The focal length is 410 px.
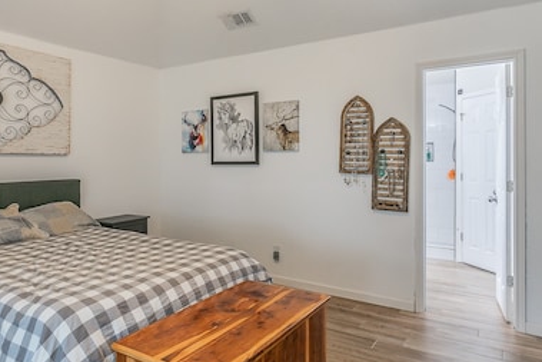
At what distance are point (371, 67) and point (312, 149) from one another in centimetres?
92

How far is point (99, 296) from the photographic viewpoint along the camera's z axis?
1818mm

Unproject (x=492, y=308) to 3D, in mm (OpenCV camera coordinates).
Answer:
(1888, 1086, 3845)

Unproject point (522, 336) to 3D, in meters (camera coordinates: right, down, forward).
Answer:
(1.80, 1.12, 3.26)

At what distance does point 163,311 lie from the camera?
201 cm

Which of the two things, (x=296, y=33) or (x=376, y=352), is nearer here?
(x=376, y=352)

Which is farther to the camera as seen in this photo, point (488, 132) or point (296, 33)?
point (488, 132)

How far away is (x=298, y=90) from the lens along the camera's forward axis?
13.4 feet

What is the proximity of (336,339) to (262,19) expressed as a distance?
2.80 metres

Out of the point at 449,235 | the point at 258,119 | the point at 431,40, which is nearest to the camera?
the point at 431,40

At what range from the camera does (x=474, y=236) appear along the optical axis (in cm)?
529

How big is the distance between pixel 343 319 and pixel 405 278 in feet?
2.21

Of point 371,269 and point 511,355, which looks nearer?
point 511,355

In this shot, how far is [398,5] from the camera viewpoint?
3.35 metres

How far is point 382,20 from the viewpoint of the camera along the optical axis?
11.6 ft

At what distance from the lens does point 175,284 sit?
7.03 feet

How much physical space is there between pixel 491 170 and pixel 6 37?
17.3ft

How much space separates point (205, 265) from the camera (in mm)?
2441

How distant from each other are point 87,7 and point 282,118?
2.12m

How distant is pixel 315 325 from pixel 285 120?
237cm

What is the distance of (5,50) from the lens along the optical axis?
3.26 metres

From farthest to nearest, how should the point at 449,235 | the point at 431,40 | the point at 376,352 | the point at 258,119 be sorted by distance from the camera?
the point at 449,235 → the point at 258,119 → the point at 431,40 → the point at 376,352

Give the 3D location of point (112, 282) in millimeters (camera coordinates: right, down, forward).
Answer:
(-804, 507, 2007)
